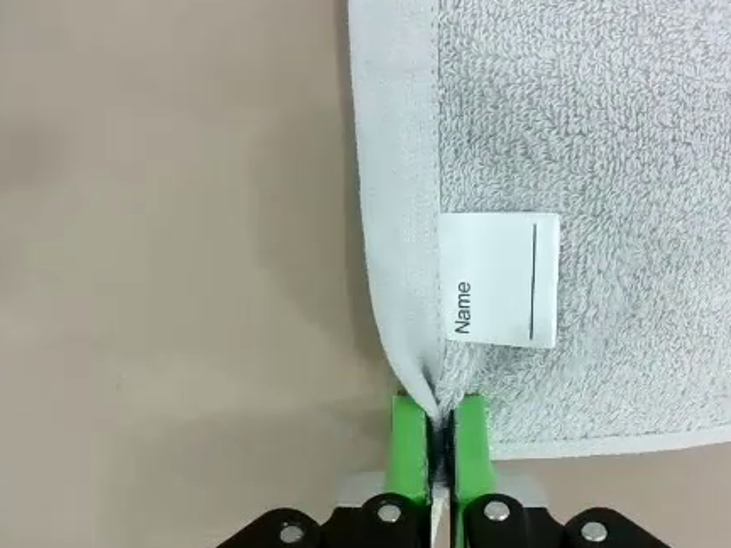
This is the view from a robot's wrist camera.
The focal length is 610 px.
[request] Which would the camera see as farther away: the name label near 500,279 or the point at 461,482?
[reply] The name label near 500,279
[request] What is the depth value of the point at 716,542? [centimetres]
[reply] 18.2 centimetres
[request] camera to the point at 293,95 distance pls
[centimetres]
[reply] 12.6 centimetres
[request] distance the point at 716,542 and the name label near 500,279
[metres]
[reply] 0.142 metres
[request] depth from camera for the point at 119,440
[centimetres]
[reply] 16.0 centimetres
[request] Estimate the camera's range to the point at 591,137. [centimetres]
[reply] 12.9 centimetres
